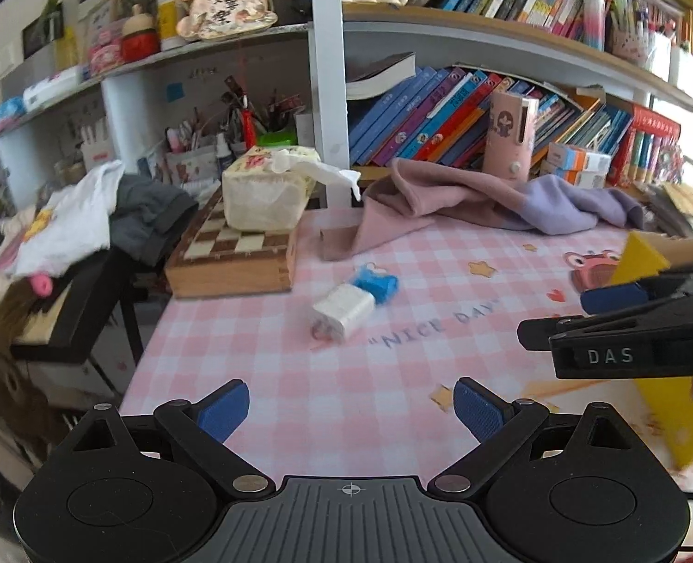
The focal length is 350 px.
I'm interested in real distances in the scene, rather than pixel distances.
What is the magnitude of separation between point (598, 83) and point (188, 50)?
2.927 feet

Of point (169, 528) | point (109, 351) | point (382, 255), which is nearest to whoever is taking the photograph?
point (169, 528)

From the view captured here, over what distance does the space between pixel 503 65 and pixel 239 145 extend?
0.589 metres

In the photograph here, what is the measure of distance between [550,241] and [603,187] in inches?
10.92

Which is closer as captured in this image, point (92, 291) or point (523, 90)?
point (92, 291)

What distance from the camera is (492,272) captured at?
0.398m

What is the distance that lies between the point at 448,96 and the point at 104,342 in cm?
105.7

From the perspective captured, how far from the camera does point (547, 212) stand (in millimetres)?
443

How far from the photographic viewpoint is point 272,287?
373mm

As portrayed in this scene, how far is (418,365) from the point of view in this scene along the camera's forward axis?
11.50 inches

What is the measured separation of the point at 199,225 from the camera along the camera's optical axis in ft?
1.407

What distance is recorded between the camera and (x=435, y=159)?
0.581 m

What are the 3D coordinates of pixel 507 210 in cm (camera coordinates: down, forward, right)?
(-11.0, 47.4, 24.2)

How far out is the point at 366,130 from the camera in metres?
0.561

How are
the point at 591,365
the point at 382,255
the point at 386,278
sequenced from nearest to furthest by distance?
the point at 591,365, the point at 386,278, the point at 382,255

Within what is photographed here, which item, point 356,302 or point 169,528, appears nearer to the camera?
point 169,528

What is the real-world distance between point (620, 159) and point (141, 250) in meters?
0.958

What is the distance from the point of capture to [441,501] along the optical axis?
53 millimetres

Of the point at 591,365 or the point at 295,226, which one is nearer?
the point at 591,365

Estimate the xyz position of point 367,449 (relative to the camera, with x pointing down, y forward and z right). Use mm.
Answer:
(122, 230, 15)

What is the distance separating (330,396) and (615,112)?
0.807m

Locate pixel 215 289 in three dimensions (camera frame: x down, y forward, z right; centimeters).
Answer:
(0.8, 37.0, -14.8)

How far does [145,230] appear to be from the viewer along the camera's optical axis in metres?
0.463
